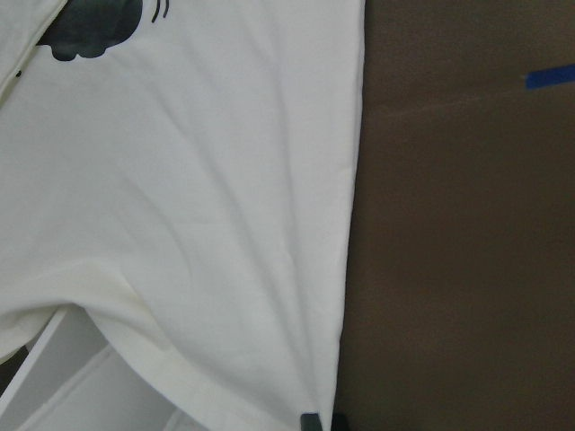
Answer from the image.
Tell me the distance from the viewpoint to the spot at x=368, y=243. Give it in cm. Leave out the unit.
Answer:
30.5
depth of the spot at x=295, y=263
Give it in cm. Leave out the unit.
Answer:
26.9
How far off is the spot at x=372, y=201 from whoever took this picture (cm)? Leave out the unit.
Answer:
29.6
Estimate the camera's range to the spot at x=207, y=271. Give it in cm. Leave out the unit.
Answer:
29.8
